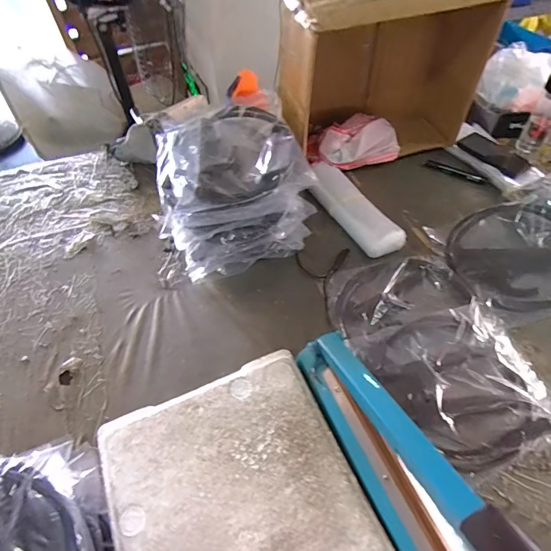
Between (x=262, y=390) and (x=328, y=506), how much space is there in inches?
6.41

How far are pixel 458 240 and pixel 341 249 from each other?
22.9cm

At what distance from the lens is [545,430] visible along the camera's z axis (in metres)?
0.553

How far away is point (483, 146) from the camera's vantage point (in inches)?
40.77

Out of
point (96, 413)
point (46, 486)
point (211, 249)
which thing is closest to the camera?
point (46, 486)

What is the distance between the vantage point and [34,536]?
0.404m

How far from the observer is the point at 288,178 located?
2.172 feet

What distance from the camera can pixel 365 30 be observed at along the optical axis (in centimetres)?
81.8

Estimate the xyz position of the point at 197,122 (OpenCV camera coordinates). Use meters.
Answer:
(-0.151, -0.295, 0.742)

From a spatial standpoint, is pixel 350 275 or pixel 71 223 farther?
pixel 71 223

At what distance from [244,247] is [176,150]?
0.719 feet

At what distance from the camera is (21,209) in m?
0.851

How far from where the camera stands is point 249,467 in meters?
0.483

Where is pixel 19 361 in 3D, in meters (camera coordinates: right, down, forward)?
(-0.433, 0.145, 0.652)

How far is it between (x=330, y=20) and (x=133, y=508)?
781mm

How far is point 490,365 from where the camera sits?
23.55 inches

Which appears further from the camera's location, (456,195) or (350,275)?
(456,195)

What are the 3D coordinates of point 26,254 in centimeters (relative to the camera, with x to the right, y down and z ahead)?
(-50.7, -4.3, 78.5)

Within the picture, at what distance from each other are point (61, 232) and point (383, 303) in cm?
67.5

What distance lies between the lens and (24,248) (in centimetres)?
79.7

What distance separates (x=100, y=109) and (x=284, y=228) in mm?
1183

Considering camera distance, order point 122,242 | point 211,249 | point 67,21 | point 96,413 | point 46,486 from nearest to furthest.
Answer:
point 46,486
point 96,413
point 211,249
point 122,242
point 67,21

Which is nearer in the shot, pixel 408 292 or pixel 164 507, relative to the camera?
pixel 164 507
